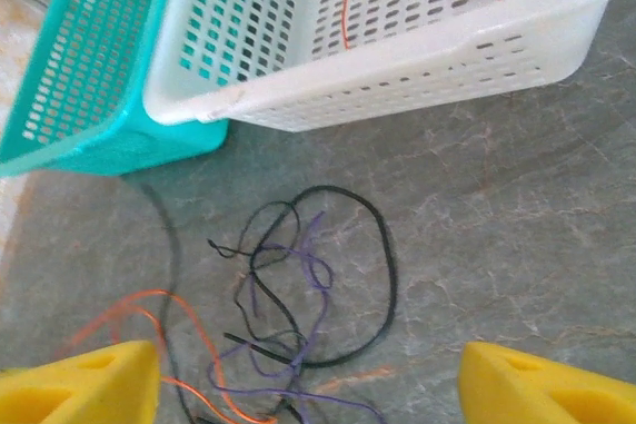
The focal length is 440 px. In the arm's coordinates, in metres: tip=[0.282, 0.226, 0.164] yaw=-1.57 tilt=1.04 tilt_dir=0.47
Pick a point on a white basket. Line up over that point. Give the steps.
White basket: at (255, 2)
Where the gripper would land: (503, 378)
Error right in the image ≈ -0.117 m
Error up in the image ≈ 0.263 m
Image right, in the arm's axes = (cos(yaw), sin(yaw)) = (cos(-1.57), sin(-1.57)) = (0.001, -1.000)
Image up, in the arm's axes = (-sin(yaw), cos(yaw)) = (1.000, 0.001)
Move = error right × image right + error up × image up = -0.117 × (0.001, -1.000) + 0.263 × (1.000, 0.001) = (0.263, 0.117) m
Goal = tip + move = (0.282, 0.226) + (0.263, 0.117) = (0.545, 0.343) m
Distance to move = √(0.263² + 0.117²) = 0.288 m
Lined up before moving (within 0.02 m)? 0.288 ≥ 0.02, so no
